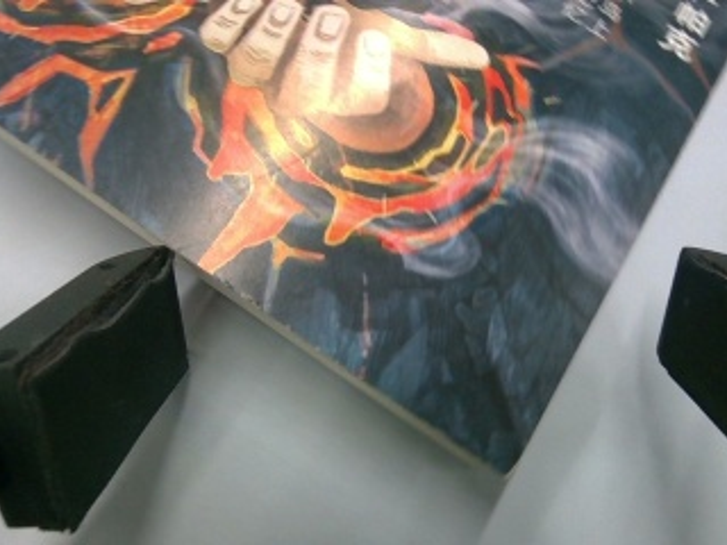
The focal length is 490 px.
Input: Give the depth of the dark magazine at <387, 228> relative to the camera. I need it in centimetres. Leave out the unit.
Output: 9.0
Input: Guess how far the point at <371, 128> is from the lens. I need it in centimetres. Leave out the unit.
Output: 9.7
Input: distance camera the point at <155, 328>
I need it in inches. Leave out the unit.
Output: 3.1
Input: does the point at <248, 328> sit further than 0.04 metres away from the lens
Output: yes
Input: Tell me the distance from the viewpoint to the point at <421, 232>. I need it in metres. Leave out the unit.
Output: 0.091
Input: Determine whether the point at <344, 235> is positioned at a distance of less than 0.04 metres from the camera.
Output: no
